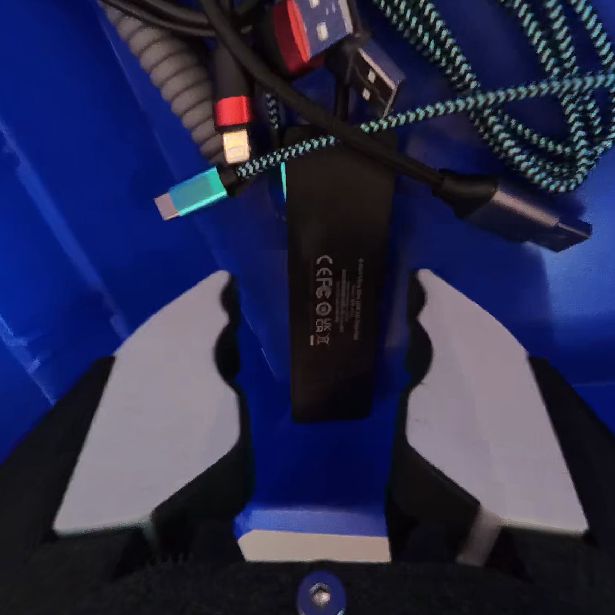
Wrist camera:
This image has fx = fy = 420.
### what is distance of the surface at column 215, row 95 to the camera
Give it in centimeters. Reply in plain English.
The camera sees the surface at column 215, row 95 at a depth of 10.0 cm.

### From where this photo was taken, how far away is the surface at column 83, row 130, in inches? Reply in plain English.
The surface at column 83, row 130 sits 5.1 in from the camera.

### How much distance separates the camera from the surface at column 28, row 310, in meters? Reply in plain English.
Along the camera's viewing axis, the surface at column 28, row 310 is 0.113 m out.

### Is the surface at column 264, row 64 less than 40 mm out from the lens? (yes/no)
No.

